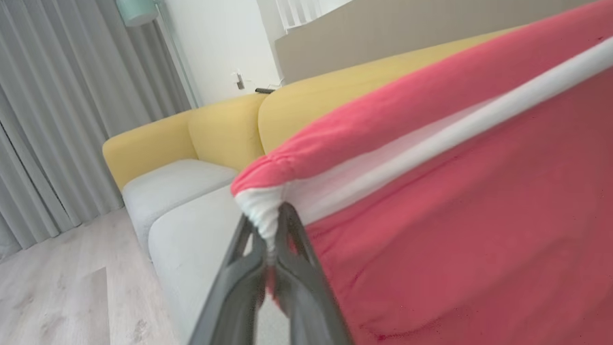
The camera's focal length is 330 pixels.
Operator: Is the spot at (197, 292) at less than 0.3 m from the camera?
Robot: No
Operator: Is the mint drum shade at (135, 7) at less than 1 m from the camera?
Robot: No
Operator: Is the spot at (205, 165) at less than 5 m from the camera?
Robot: Yes
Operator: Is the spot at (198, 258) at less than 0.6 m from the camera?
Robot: No
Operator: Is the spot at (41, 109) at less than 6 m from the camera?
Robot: Yes
